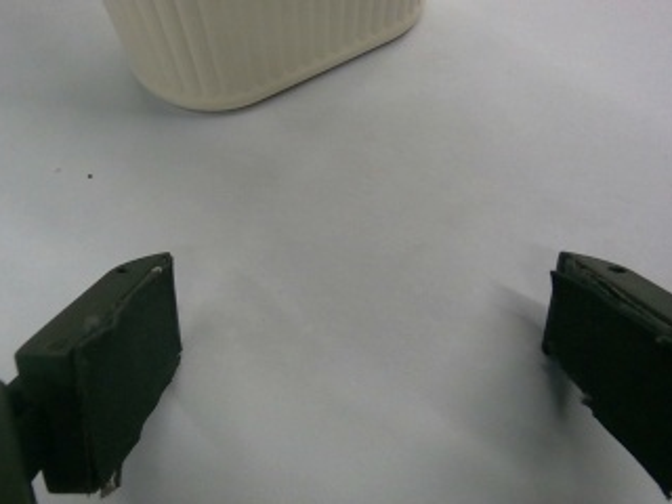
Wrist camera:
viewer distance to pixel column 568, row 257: 0.09 m
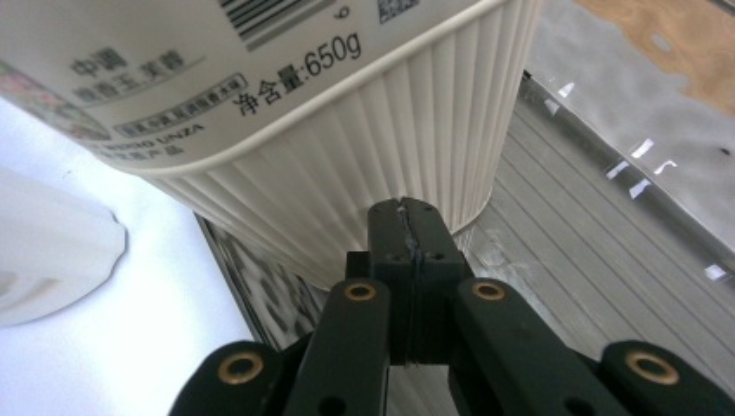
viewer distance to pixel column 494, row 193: 0.17 m
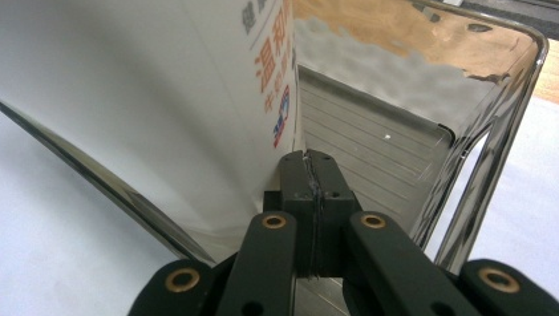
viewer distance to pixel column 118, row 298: 0.16 m
